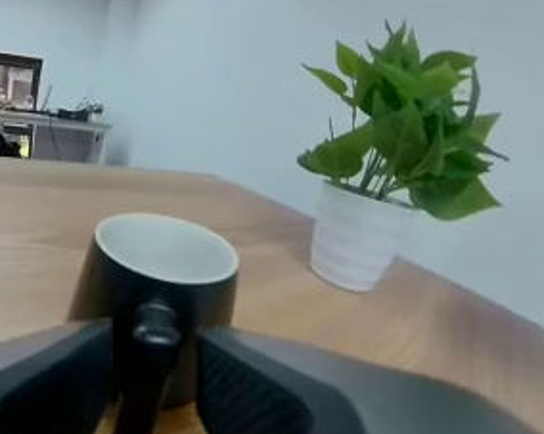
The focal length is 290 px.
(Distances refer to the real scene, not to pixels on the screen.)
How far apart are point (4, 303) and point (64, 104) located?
308.1 centimetres

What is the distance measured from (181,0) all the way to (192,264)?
2.266 m

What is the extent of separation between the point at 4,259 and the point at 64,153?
2.795 meters

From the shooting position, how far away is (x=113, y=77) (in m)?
2.246

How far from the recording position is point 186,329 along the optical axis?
11.7 cm

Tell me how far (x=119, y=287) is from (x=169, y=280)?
0.071 feet

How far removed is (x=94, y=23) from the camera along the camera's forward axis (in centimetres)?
214.3

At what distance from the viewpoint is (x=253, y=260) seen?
1.074 feet

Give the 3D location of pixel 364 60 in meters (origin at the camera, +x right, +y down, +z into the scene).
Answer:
(0.099, -0.146, 0.274)

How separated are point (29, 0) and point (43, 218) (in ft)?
10.317

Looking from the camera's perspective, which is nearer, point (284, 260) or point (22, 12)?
point (284, 260)

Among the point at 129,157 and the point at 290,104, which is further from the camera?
the point at 129,157

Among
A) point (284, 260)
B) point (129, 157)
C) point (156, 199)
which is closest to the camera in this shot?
point (284, 260)

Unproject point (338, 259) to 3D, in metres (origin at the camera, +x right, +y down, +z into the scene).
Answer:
(0.069, 0.043, 0.322)

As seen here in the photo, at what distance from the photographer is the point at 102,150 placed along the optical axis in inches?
82.55

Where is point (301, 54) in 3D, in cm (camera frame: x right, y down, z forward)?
(16.5, -67.5, 117.8)

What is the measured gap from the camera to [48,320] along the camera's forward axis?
0.132m

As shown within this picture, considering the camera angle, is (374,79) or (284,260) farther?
(284,260)

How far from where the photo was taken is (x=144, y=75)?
200.6cm

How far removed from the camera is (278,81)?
1263mm

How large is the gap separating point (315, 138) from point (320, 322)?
1018 millimetres

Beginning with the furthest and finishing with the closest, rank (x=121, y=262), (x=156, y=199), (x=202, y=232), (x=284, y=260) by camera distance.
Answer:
(x=156, y=199), (x=284, y=260), (x=202, y=232), (x=121, y=262)

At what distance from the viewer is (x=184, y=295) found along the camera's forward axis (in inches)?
4.50
